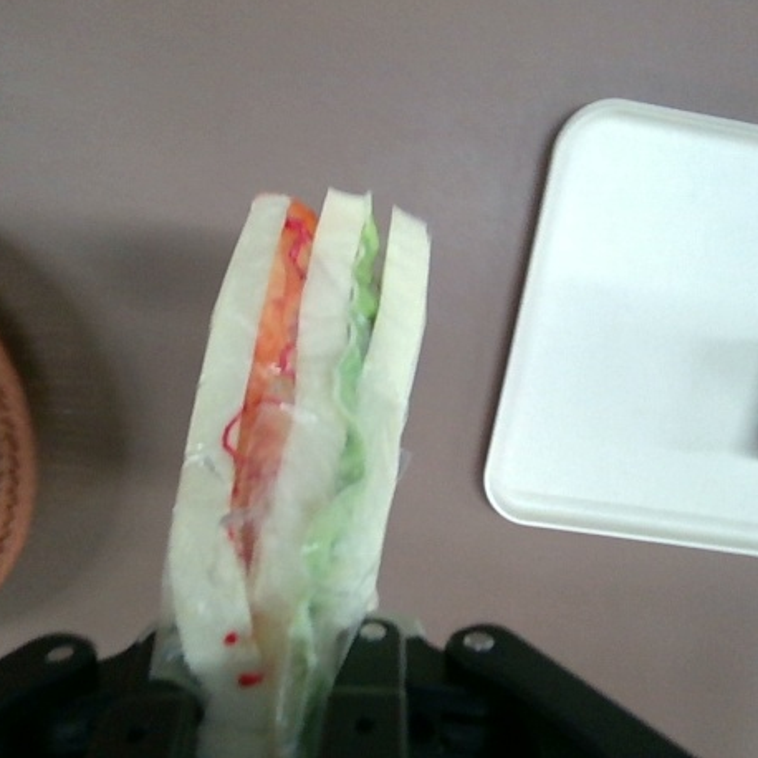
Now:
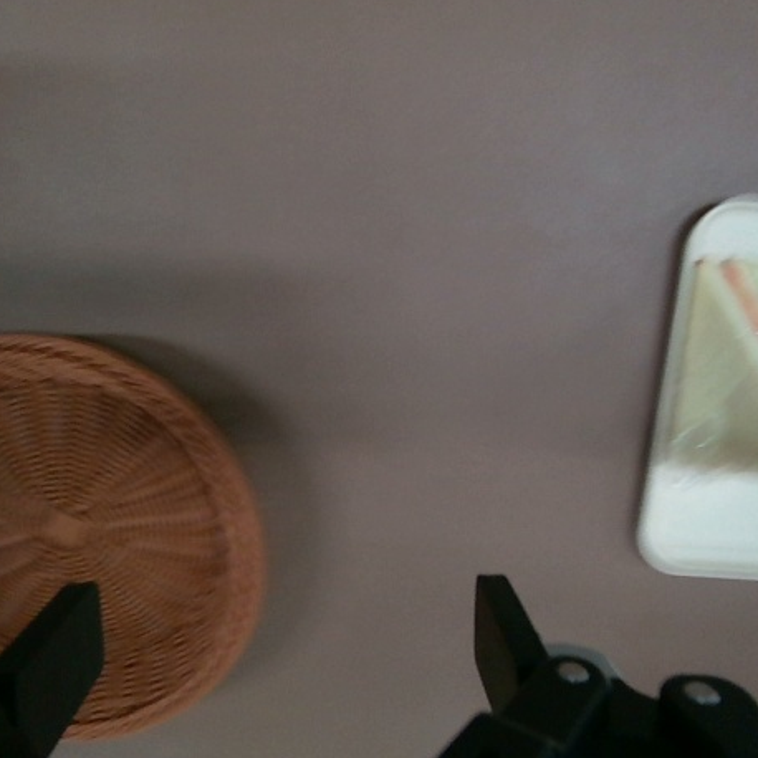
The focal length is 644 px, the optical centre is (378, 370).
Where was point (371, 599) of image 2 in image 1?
hidden
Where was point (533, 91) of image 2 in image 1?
out of view
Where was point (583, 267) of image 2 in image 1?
[439, 162]
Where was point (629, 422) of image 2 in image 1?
[482, 349]
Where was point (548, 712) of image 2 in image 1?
on the gripper
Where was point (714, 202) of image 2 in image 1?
[591, 101]
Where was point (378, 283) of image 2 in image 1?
[200, 158]
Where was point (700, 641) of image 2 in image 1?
[544, 597]
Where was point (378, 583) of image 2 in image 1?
hidden
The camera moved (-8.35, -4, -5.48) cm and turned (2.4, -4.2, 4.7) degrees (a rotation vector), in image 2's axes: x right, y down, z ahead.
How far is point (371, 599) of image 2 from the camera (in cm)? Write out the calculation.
Match in image 1: hidden, so can't triangulate
Depth by eye ~ 48.7 cm
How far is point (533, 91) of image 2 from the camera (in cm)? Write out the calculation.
Match in image 1: out of view, so can't triangulate
Depth by eye ~ 40.8 cm
